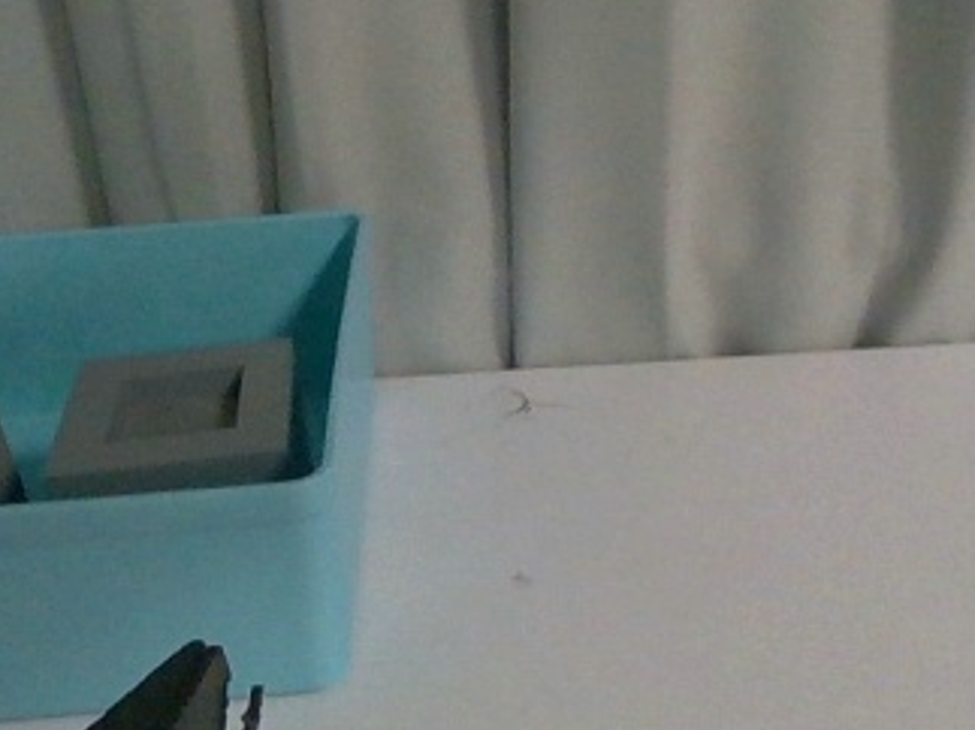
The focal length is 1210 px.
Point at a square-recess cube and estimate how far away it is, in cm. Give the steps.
Location: (155, 420)
Edges: (59, 429), (290, 408)
Apparent size = sqrt((290 - 59)^2 + (429 - 408)^2) = 232 px
Physical size ≈ 8.9 cm
Depth = focal length * physical size / apparent size = 1210 * 8.9 / 232 = 46.4 cm
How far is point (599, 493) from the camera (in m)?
0.560
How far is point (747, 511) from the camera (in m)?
0.546
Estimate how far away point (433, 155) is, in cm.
59.1
